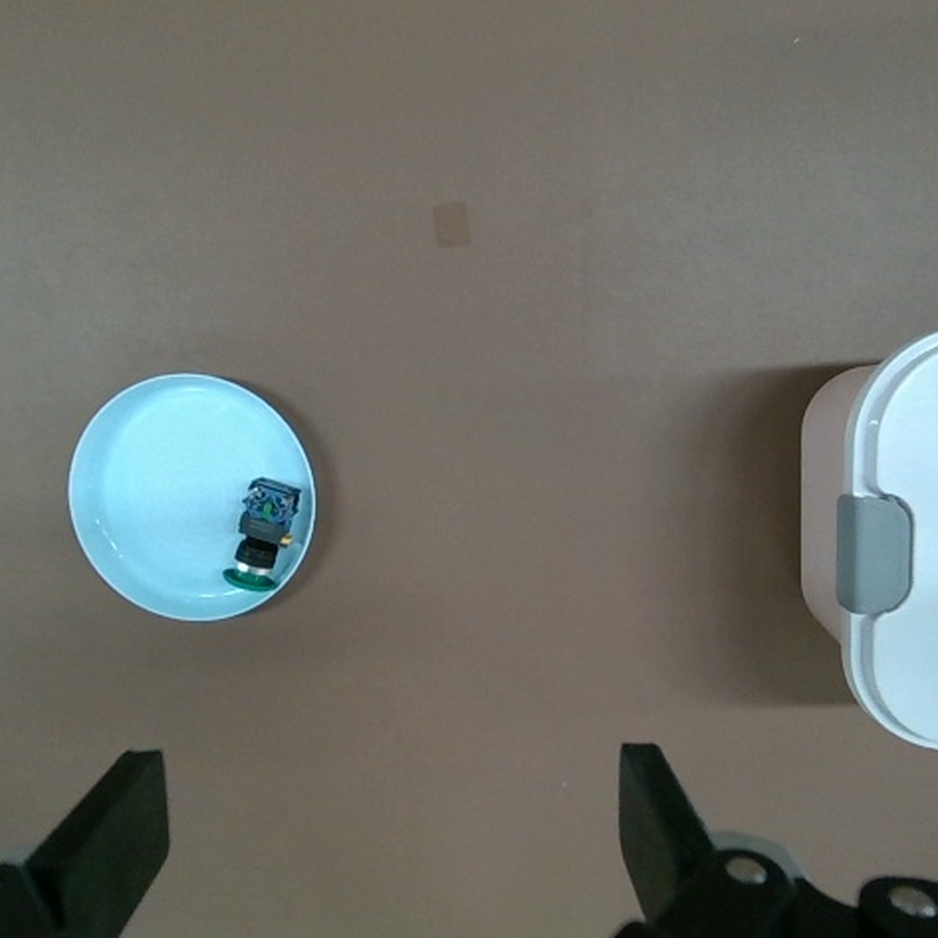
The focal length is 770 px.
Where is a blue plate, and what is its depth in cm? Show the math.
Location: (169, 457)
Endpoints: (108, 582), (276, 413)
Size in the image = sqrt((276 - 108)^2 + (582 - 413)^2) = 238 px
Physical size ≈ 18.4 cm
Depth = focal length * physical size / size in the image = 770 * 18.4 / 238 = 59.5 cm
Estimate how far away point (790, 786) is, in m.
0.592
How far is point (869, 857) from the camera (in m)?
0.597
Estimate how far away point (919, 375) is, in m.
0.396
